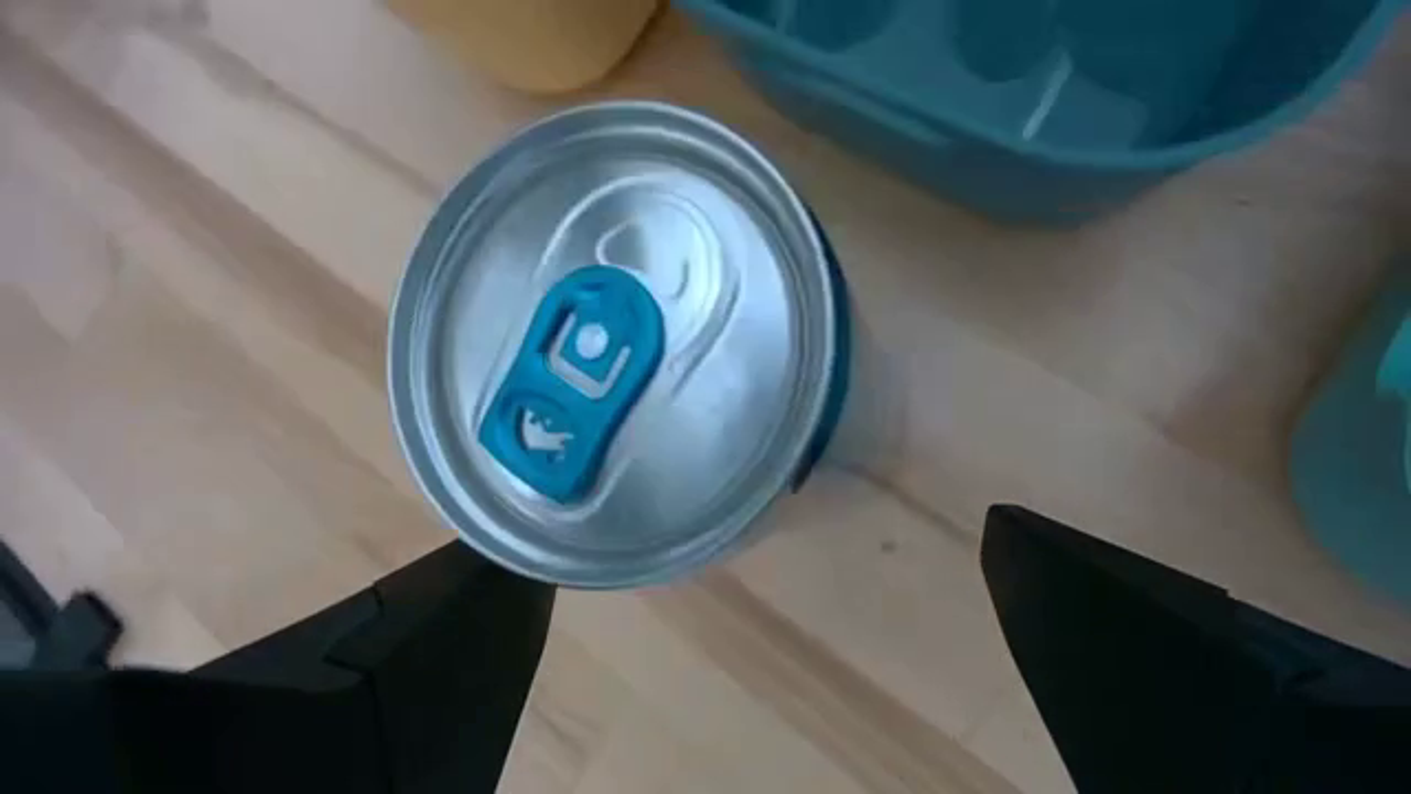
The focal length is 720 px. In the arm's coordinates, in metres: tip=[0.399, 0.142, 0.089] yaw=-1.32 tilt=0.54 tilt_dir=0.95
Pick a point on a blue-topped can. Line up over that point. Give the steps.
Blue-topped can: pixel (620, 331)
Where the gripper would land: (776, 523)
Offset right in the image ≈ -0.007 m
Offset up in the image ≈ 0.025 m
Image right, in the arm's axes = (cos(yaw), sin(yaw)) = (cos(-1.32), sin(-1.32)) = (0.248, -0.969)
Image up, in the arm's axes = (-sin(yaw), cos(yaw)) = (0.969, 0.248)
Move = offset right * image right + offset up * image up = -0.007 * (0.248, -0.969) + 0.025 * (0.969, 0.248) = (0.022, 0.013) m
Target = tip + move = (0.399, 0.142) + (0.022, 0.013) = (0.421, 0.155) m
Length of the move = sqrt(0.022^2 + 0.013^2) = 0.026 m
Already lined up (within 0.02 m)? 0.026 >= 0.02, so no
